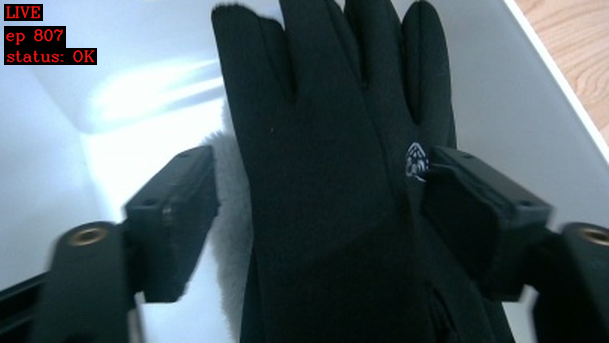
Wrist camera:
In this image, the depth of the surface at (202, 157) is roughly 3.8 in.
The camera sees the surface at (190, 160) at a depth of 3.7 in.
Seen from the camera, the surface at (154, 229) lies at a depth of 2.8 in.
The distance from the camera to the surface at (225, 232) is 7.2 in.
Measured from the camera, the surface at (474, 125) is 9.0 in away.
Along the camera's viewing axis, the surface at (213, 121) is 7.9 in out.
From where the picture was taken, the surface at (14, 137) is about 6.9 in away.
